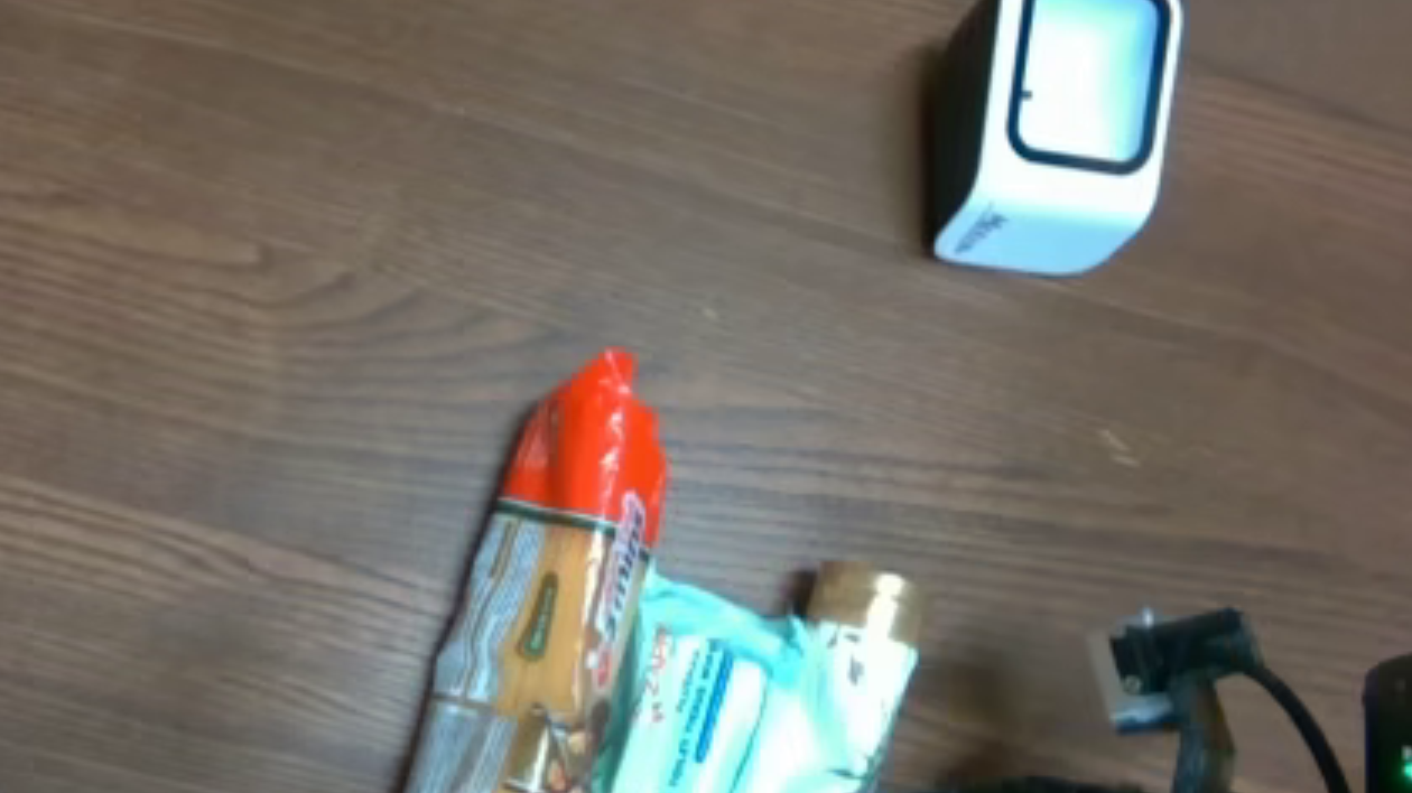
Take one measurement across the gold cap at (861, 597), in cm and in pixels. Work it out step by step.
Real size ≈ 4.5 cm
Opposite edges: (816, 586), (923, 613)
Apparent size = sqrt((923 - 816)^2 + (613 - 586)^2) = 110 px
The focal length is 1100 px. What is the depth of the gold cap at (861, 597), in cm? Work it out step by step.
Distance from the camera = focal length * real size / apparent size = 1100 * 4.5 / 110 = 45.0 cm
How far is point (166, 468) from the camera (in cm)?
44.2
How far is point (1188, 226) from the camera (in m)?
0.565
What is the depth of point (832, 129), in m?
0.536
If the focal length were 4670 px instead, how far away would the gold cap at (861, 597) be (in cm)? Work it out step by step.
Distance from the camera = focal length * real size / apparent size = 4670 * 4.5 / 110 = 191.0 cm
